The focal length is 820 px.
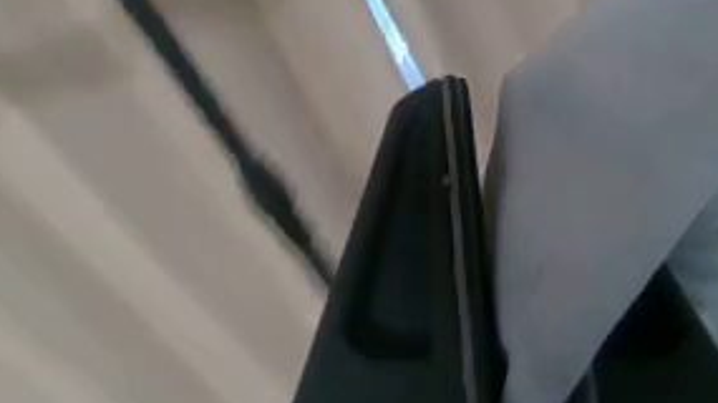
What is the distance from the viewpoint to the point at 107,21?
2.670 ft

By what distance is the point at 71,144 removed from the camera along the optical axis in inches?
35.98

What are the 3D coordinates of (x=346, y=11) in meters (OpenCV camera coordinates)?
(-0.012, -0.199, 0.850)

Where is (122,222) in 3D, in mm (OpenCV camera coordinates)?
(-281, 24, 1011)

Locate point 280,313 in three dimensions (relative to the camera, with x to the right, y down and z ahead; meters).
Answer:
(-0.107, 0.156, 1.181)

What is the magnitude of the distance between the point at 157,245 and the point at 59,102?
244 millimetres

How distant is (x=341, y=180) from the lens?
101.0 centimetres

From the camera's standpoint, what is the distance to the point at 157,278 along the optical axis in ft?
3.58

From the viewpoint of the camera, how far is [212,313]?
1.15 metres

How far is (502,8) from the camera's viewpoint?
2.893ft

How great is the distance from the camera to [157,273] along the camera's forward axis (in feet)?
3.55

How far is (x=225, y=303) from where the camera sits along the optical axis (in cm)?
114.5

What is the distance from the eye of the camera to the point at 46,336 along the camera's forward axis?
3.719 feet

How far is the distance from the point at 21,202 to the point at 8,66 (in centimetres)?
19.6

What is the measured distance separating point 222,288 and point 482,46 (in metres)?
0.48
